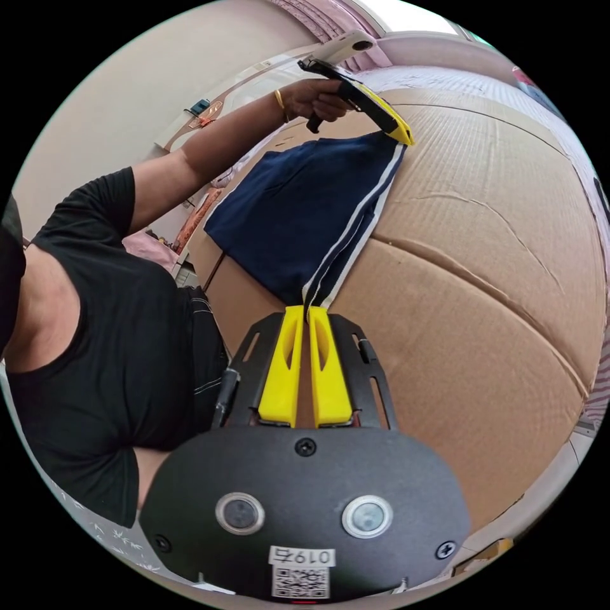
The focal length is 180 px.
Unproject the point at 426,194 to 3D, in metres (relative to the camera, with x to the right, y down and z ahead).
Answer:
(0.248, -0.240, 0.277)

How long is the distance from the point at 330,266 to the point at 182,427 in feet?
1.93

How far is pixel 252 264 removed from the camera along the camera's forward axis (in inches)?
19.82

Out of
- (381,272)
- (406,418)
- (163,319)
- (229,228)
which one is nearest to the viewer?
(406,418)

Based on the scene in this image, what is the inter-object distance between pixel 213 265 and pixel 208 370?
18.44 inches

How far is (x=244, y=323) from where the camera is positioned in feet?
1.62

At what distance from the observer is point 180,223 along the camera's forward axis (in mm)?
2125

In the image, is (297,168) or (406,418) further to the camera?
(297,168)

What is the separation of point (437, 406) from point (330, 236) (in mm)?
359

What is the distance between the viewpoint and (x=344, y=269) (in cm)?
31.8

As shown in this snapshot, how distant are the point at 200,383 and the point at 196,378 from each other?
2.1cm

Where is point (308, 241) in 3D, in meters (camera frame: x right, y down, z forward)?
(0.003, -0.158, 0.390)

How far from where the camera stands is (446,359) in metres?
0.20

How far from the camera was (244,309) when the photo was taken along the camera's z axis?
510mm

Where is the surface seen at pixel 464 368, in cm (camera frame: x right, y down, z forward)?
(21.8, 8.0, 18.3)

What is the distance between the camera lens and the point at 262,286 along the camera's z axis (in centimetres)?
48.3

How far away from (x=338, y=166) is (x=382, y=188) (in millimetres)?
191

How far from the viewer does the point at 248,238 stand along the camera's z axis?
1.857ft

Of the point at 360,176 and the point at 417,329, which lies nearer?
the point at 417,329

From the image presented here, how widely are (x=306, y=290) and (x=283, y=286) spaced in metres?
0.07

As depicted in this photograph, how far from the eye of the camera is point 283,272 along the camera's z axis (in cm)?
41.2

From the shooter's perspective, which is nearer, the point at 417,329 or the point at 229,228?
the point at 417,329

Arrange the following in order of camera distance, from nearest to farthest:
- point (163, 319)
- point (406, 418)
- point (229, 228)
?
point (406, 418) → point (163, 319) → point (229, 228)
